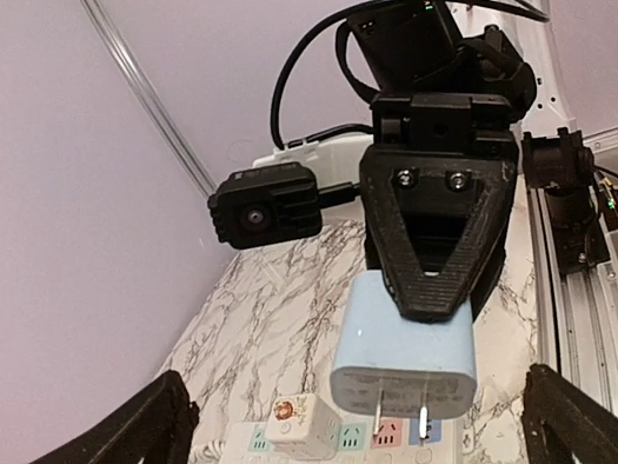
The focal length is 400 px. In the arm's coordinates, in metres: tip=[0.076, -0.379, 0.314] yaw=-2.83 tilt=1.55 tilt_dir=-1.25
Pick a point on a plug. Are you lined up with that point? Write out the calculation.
Plug: pixel (404, 352)
Spot straight below the gripper: (379, 420)
Error right in the picture ≈ 0.013 m
Error up in the picture ≈ 0.012 m
Picture right, in the arm's axes = (cos(yaw), sin(yaw)) = (cos(-2.83), sin(-2.83)) = (-0.952, -0.307)
Picture up, in the arm's axes = (-sin(yaw), cos(yaw)) = (0.307, -0.952)
Move = error right × picture right + error up × picture up = 0.013 × (-0.952, -0.307) + 0.012 × (0.307, -0.952) = (-0.009, -0.015) m
New position = tip + move = (0.076, -0.379) + (-0.009, -0.015) = (0.067, -0.394) m
Distance to move = √((-0.009)² + (-0.015)²) = 0.017 m
Lined up (within 0.02 m)? 0.017 < 0.02, so yes
